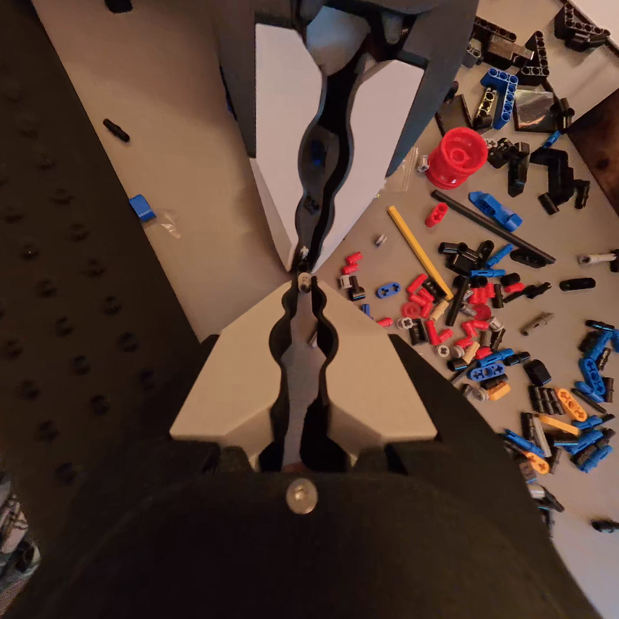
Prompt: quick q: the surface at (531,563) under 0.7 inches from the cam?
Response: No

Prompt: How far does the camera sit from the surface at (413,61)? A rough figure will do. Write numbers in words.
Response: Four inches

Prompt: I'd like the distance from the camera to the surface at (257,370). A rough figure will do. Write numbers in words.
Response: Three inches

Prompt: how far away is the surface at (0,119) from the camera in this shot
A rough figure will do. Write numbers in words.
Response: Six inches

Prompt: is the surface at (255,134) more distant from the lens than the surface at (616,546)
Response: No

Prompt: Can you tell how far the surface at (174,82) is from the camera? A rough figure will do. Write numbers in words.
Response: Seven inches

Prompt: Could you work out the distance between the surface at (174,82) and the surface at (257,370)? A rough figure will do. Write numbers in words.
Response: Eight inches

